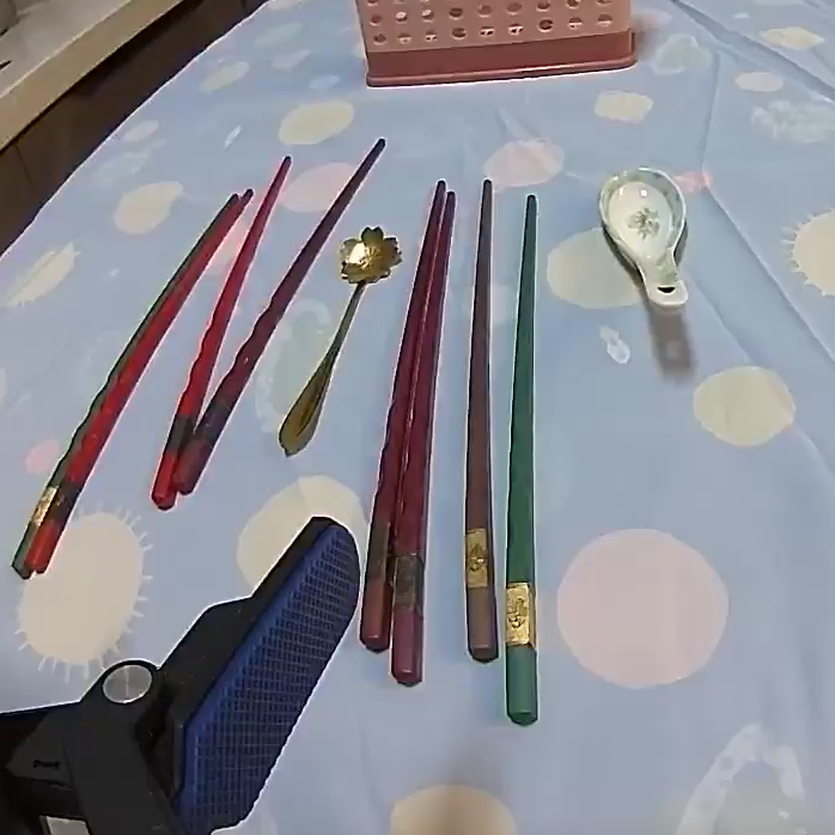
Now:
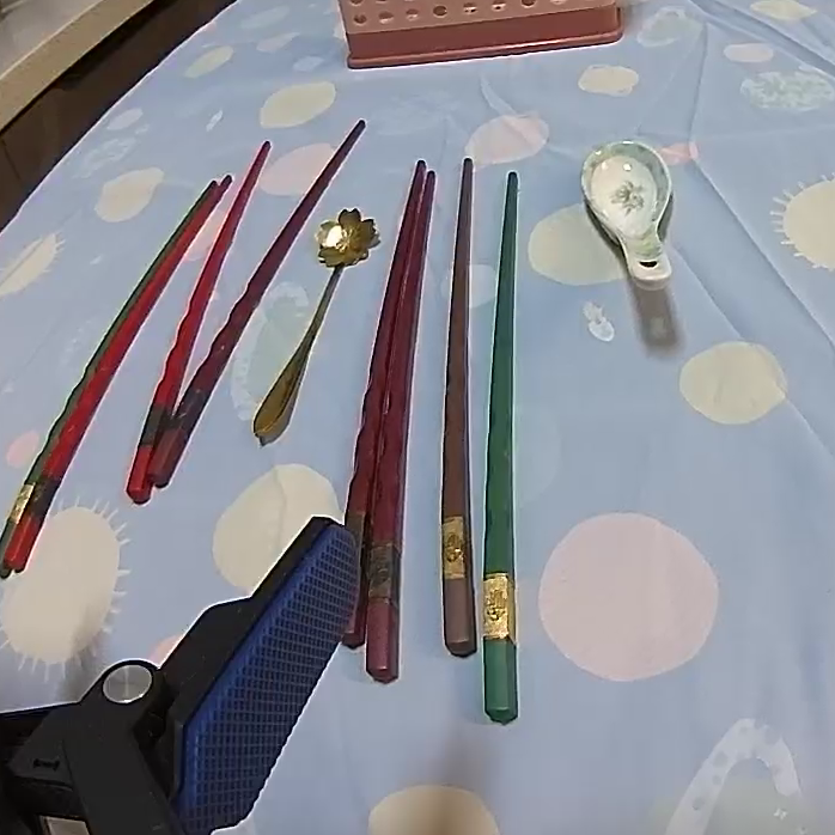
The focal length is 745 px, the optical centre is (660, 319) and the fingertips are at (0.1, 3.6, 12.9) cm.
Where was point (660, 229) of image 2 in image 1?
[675, 255]
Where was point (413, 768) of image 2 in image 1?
[433, 768]
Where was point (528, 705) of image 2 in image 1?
[546, 709]
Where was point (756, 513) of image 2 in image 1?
[764, 531]
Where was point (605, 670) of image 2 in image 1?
[618, 677]
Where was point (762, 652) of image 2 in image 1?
[767, 663]
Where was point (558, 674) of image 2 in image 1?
[573, 679]
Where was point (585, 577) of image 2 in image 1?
[600, 588]
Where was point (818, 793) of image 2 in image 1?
[819, 797]
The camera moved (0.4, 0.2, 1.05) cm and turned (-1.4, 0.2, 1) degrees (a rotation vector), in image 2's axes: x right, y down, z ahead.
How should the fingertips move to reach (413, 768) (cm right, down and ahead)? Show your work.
In image 1: (433, 768)
Lens distortion: too large to triangulate
Depth ≈ 14.9 cm
Right of the camera ≈ -6.0 cm
Down from the camera ≈ 10.9 cm
Offset = (right, down, depth) - fingertips = (-6.0, 10.9, 14.9) - (0.1, 3.6, 12.9) = (-6.1, 7.3, 2.0) cm
Is that point where the fingertips would close? no
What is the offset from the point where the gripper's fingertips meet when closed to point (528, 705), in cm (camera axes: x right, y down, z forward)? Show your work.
In image 1: (546, 709)
Lens distortion: too large to triangulate
Depth ≈ 16.3 cm
Right of the camera ≈ -3.3 cm
Down from the camera ≈ 9.5 cm
Offset = (right, down, depth) - fingertips = (-3.3, 9.5, 16.3) - (0.1, 3.6, 12.9) = (-3.4, 5.9, 3.4) cm
Is that point where the fingertips would close? no
